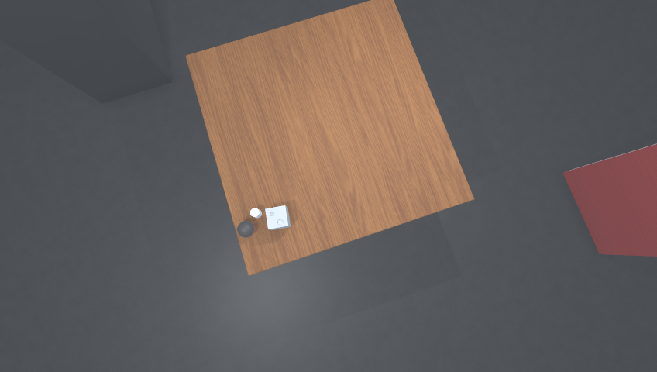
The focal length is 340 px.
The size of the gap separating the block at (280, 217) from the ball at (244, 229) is 5.3 cm.
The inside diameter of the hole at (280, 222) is 2.0 cm.
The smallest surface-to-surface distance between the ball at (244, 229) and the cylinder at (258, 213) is 2.0 cm.
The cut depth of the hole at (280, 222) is 0.5 cm.
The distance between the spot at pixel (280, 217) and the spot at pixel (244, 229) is 12.5 cm.
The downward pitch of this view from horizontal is 80 degrees.
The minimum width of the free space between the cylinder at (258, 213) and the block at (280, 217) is 2.5 cm.
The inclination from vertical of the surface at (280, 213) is 90 degrees.
